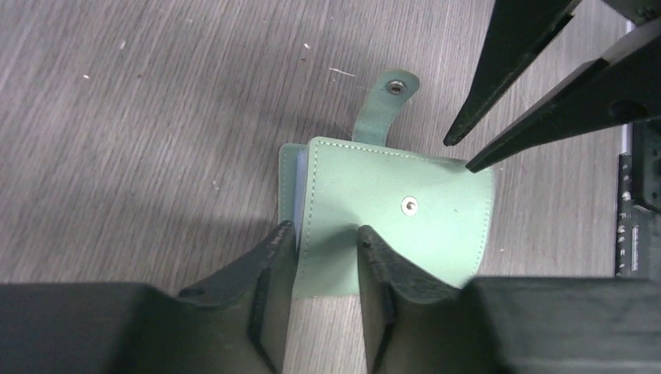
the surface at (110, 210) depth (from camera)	14 cm.
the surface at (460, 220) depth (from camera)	17 cm.
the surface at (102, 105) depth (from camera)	15 cm.
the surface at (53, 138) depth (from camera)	14 cm.
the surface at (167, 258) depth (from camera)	15 cm.
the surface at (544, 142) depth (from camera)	12 cm.
